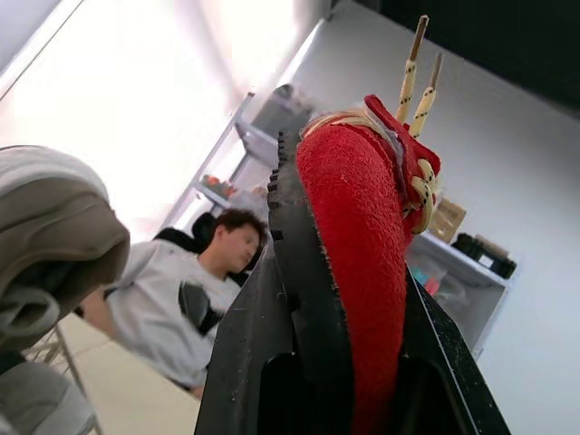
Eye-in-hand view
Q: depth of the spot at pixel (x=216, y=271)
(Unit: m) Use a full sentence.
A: Measured from the camera, the spot at pixel (x=216, y=271) is 1.266 meters away.
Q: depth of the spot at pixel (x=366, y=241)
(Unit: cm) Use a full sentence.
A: The spot at pixel (x=366, y=241) sits 6.1 centimeters from the camera.
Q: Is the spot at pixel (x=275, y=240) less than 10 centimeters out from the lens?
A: yep
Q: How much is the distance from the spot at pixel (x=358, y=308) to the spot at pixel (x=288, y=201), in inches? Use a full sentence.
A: Between the spot at pixel (x=358, y=308) and the spot at pixel (x=288, y=201), the distance is 0.9 inches.
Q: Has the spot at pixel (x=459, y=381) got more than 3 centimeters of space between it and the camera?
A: yep
